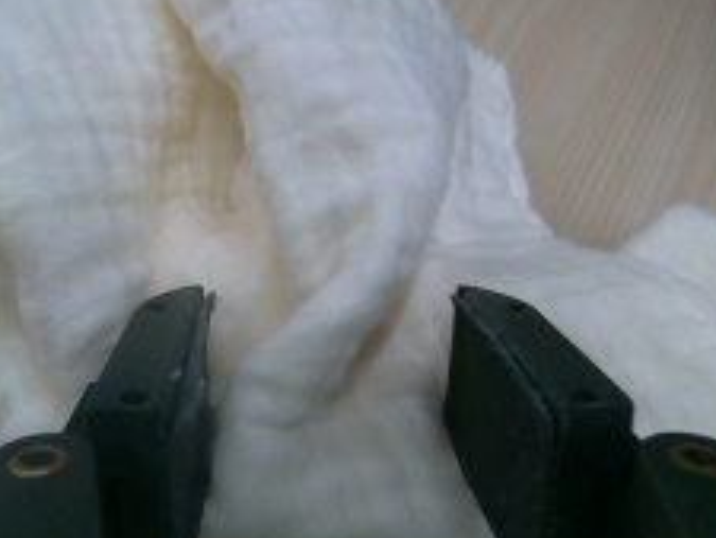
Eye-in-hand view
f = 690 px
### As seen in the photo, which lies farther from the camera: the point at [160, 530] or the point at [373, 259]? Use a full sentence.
For the point at [160, 530] versus the point at [373, 259], the deeper object is the point at [373, 259].

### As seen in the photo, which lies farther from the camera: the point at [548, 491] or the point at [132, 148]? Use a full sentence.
For the point at [548, 491] versus the point at [132, 148], the deeper object is the point at [132, 148].

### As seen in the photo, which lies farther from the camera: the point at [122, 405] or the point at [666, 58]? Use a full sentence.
For the point at [122, 405] versus the point at [666, 58], the deeper object is the point at [666, 58].

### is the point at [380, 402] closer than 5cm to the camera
no

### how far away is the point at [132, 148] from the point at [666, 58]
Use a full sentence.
The point at [132, 148] lies at a distance from the point at [666, 58] of about 18.0cm.

